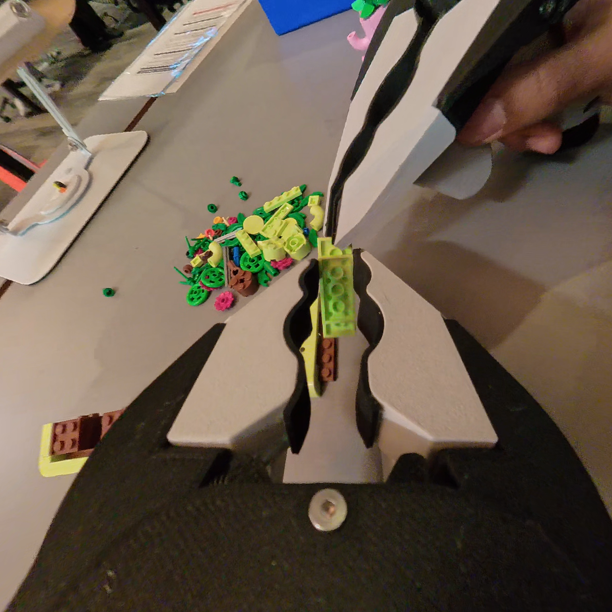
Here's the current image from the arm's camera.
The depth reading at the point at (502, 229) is 16.8cm.
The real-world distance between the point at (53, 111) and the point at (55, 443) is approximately 38.5cm.
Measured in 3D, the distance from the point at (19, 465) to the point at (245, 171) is 27.9cm.
